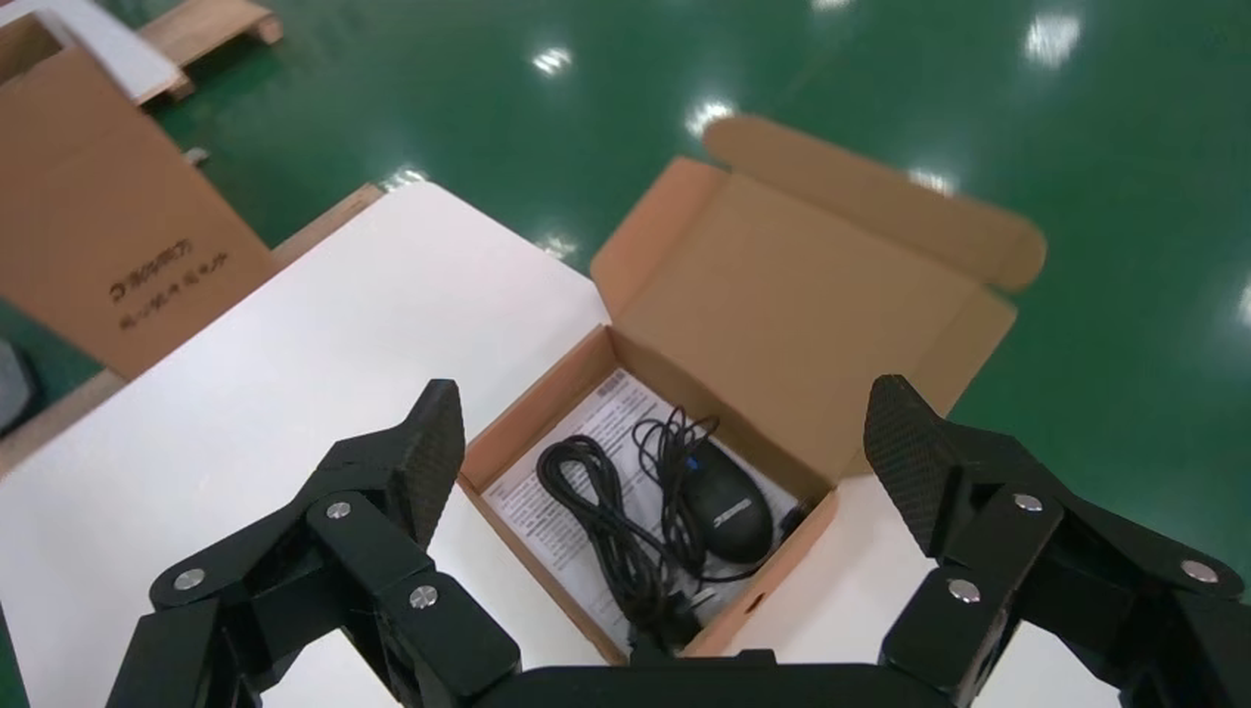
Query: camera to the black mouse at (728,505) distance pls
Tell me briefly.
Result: Approximately 46.2 centimetres.
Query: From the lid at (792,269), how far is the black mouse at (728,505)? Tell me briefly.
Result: 18.7 centimetres
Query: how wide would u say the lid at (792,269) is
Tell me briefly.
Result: That'd be about 27.8 centimetres.
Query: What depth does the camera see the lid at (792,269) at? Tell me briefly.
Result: 49.8 centimetres, roughly.
